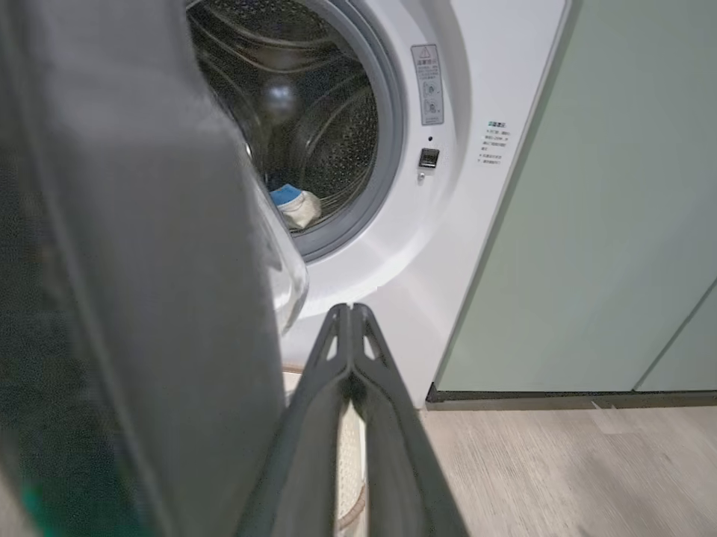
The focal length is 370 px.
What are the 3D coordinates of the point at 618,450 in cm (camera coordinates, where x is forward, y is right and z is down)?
(70.9, 50.3, 35.3)

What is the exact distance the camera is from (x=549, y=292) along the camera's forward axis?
21.36 inches

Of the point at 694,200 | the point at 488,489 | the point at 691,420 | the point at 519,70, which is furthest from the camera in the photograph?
the point at 691,420

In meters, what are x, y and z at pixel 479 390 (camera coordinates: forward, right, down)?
(0.667, 0.217, 0.220)

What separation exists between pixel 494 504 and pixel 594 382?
29.9 centimetres

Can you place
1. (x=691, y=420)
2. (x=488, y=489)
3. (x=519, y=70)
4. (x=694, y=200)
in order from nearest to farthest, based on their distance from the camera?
(x=519, y=70), (x=694, y=200), (x=488, y=489), (x=691, y=420)

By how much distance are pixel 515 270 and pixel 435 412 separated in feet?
1.142

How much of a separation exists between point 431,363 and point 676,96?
0.472m

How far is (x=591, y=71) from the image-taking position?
368mm

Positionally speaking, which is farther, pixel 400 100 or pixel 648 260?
pixel 648 260

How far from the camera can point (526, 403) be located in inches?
30.20

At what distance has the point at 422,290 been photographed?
51.5 centimetres

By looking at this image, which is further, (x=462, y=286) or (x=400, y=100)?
(x=462, y=286)

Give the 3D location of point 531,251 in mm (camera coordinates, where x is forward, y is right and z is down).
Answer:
(495, 232, -22)

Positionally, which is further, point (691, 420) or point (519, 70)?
point (691, 420)

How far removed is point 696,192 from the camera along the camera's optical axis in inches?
18.46

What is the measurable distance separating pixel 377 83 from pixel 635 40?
0.262 metres

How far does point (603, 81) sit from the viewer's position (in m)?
0.374

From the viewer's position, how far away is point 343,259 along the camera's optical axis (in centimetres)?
49.7

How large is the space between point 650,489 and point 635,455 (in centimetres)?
6.9

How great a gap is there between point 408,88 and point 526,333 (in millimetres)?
419

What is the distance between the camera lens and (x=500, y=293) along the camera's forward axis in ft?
1.745

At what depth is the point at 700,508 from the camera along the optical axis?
62.2 centimetres
